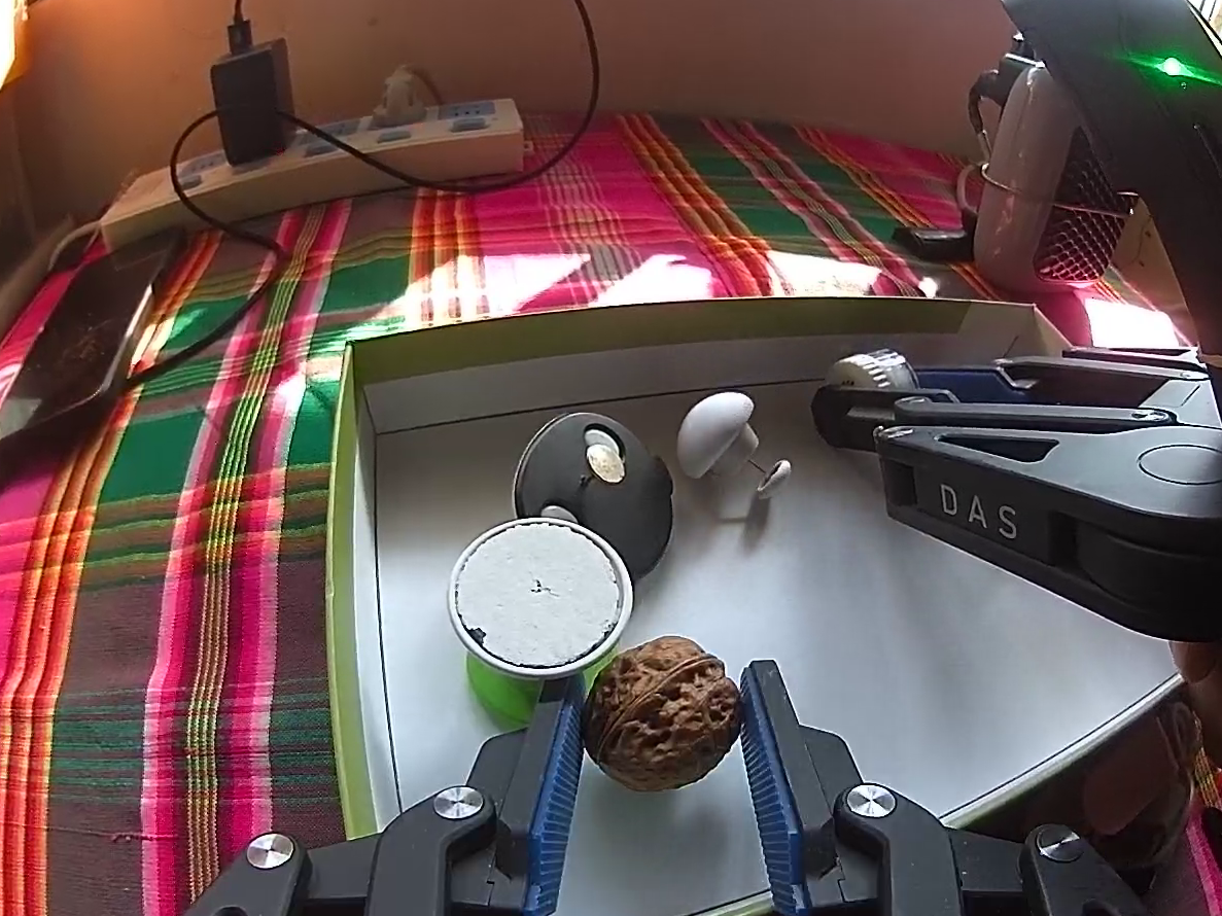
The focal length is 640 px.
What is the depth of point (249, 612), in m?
0.136
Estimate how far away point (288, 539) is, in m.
0.150
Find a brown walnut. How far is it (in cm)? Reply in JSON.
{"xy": [661, 709], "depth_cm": 10.8}
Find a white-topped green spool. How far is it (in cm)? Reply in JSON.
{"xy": [538, 599], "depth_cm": 11.2}
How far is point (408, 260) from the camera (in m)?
0.234
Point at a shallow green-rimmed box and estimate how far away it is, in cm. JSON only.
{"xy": [661, 316], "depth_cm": 17.1}
